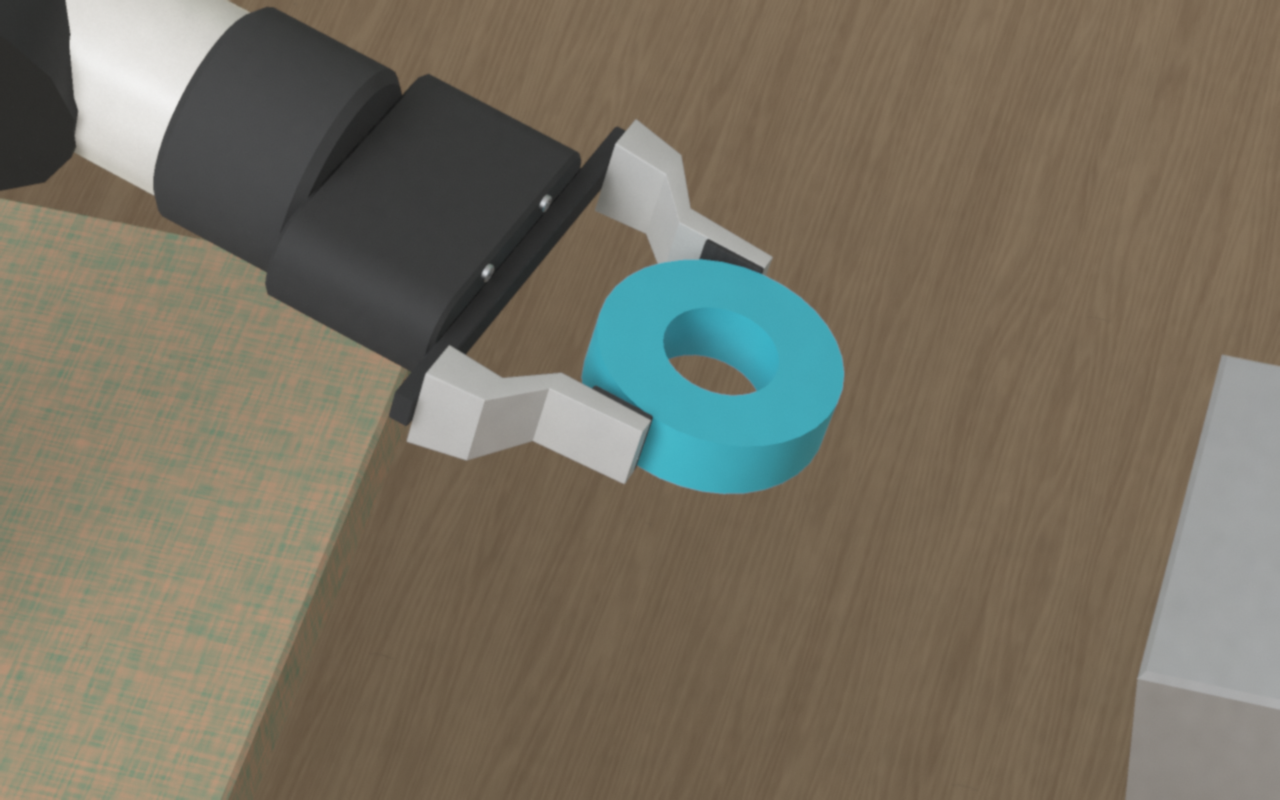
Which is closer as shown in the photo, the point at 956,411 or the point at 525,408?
the point at 525,408

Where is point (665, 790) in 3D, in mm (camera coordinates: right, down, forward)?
(16, 249, 2463)

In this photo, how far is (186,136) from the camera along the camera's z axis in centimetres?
103.5

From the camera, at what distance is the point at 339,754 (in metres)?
2.491

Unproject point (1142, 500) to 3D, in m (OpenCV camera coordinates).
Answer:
(0.335, 0.067, 2.584)

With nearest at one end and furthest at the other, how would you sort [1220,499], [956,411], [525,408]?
[525,408], [1220,499], [956,411]

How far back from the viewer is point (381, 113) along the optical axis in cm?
105.9

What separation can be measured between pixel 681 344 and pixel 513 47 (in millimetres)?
1827

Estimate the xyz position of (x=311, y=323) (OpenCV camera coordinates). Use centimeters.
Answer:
(-13.0, -3.0, 152.8)

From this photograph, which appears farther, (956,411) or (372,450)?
(956,411)

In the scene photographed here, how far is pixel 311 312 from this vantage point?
3.384 ft

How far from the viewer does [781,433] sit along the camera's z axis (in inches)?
40.12

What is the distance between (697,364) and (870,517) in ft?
0.578

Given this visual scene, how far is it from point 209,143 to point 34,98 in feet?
0.168

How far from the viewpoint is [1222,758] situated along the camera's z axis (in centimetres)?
227.0

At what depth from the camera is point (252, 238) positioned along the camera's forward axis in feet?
3.419

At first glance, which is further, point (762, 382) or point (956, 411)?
point (956, 411)

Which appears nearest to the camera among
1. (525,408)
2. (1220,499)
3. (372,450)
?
(525,408)

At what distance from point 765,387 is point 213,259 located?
22.13 inches

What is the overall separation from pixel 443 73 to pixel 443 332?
1842mm

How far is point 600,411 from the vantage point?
39.68 inches

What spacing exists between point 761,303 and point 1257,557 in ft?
4.172

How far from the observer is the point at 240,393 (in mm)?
1508
